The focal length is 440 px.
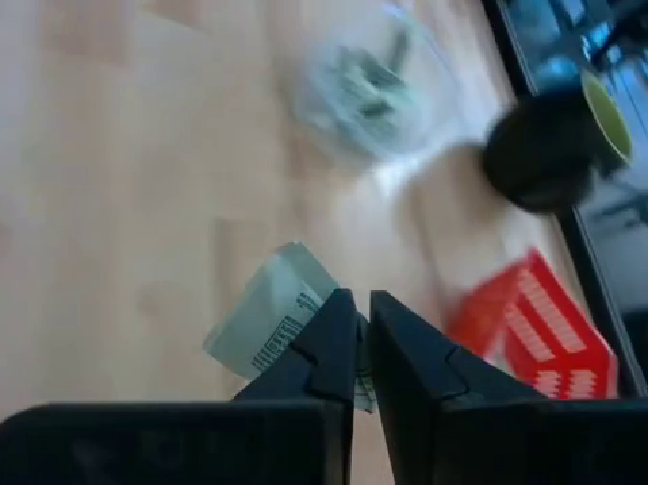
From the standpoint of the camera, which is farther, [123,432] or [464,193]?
[464,193]

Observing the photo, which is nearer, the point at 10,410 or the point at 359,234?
the point at 10,410

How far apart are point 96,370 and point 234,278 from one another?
0.248 ft

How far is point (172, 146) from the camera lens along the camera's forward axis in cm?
23.4

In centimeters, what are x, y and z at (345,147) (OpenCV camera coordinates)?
(1.6, -6.8, 31.6)

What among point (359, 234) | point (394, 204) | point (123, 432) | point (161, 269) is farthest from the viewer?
point (394, 204)

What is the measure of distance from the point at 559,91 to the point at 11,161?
15.31 inches

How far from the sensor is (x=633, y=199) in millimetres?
2748

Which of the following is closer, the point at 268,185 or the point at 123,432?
the point at 123,432

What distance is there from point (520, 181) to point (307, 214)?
223mm

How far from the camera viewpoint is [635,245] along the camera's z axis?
2689mm

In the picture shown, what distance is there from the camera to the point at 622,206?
109.80 inches

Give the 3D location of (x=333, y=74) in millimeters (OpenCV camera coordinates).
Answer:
(6, -113, 295)

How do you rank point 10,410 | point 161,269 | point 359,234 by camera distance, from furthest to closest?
point 359,234 > point 161,269 > point 10,410

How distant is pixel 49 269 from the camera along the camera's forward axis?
180mm

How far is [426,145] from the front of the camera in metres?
0.382

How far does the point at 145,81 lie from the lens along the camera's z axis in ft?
0.780

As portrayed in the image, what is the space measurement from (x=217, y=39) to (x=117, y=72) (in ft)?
0.248

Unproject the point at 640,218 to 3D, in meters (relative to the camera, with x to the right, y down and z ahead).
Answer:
(1.964, -0.151, 2.691)

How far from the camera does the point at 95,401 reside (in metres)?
0.180

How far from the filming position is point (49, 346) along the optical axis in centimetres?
17.1

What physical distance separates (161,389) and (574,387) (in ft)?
0.954

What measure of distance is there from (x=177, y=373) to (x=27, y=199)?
0.319ft
